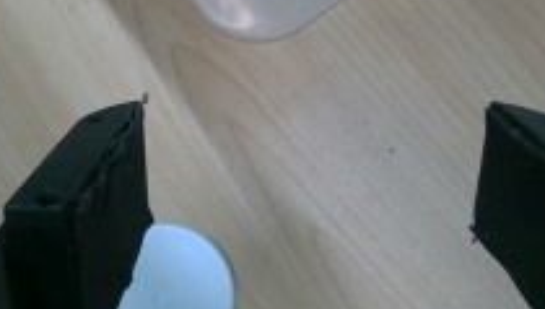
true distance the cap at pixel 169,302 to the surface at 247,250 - 2 inches
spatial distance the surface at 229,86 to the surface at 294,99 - 1 inch
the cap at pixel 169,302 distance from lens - 6 inches
